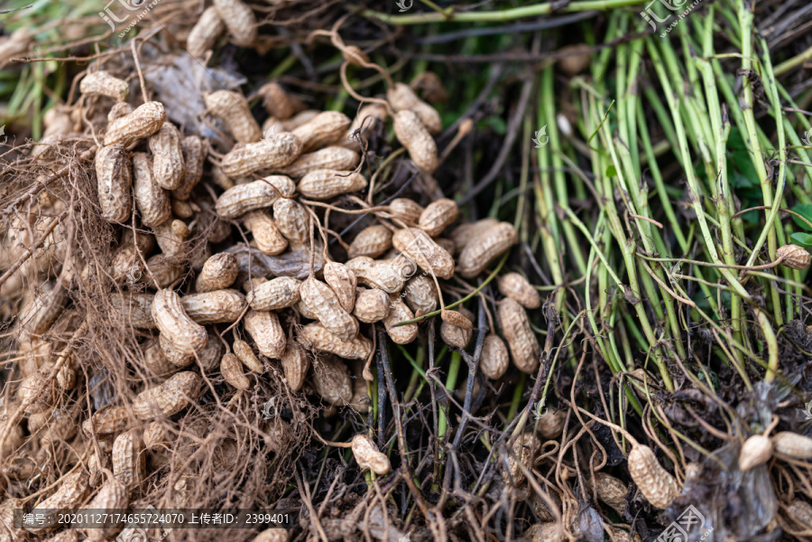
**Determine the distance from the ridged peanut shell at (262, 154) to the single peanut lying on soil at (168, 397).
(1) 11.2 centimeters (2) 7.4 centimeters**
1

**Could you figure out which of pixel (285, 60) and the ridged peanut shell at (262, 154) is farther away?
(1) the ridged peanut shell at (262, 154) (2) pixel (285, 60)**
2

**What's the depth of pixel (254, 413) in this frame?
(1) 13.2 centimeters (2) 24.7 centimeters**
2

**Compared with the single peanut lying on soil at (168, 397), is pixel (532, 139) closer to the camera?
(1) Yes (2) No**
2

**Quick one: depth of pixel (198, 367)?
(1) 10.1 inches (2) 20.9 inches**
1

